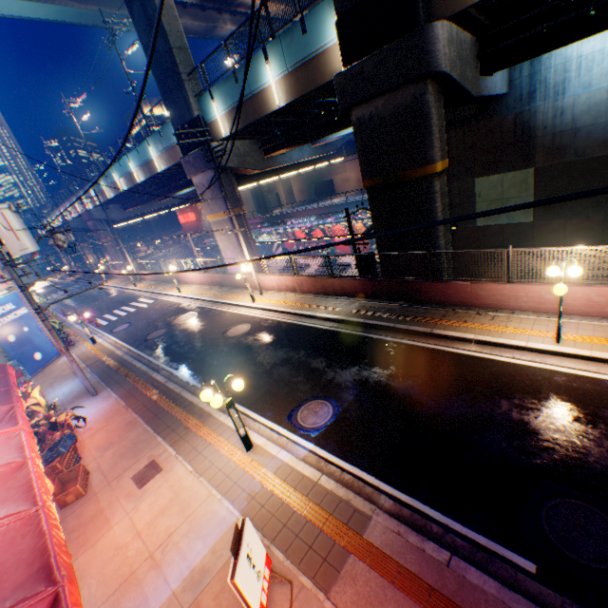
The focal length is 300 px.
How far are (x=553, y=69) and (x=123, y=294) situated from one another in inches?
1439

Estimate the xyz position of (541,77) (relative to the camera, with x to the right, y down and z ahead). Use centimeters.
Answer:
(1184, -1132, 1519)

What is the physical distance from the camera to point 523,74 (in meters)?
15.5

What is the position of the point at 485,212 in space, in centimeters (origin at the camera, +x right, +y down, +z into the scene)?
(129, -65, 216)

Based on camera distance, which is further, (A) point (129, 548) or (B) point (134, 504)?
(B) point (134, 504)

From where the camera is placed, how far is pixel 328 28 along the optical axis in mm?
12258

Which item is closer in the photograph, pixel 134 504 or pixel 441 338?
pixel 134 504

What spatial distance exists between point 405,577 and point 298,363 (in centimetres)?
720

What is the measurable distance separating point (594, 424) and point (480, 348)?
132 inches

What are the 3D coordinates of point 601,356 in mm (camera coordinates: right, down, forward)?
(7566, 1339, 7723)

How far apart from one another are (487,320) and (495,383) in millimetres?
2969

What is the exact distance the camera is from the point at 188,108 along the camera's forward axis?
18.9m

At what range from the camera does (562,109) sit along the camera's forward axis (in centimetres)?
1521

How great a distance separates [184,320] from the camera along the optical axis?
1922 cm

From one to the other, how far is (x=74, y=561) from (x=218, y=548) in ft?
11.0

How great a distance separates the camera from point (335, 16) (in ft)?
37.3

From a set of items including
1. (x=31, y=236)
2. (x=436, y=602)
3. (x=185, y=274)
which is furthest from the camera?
(x=185, y=274)

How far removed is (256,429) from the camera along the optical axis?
8914 mm

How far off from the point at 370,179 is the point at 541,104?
35.1 feet

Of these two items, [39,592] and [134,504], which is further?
[134,504]

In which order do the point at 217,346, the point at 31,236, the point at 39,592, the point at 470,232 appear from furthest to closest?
the point at 470,232 → the point at 217,346 → the point at 31,236 → the point at 39,592

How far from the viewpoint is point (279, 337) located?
45.1 feet

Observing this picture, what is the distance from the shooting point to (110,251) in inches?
1724
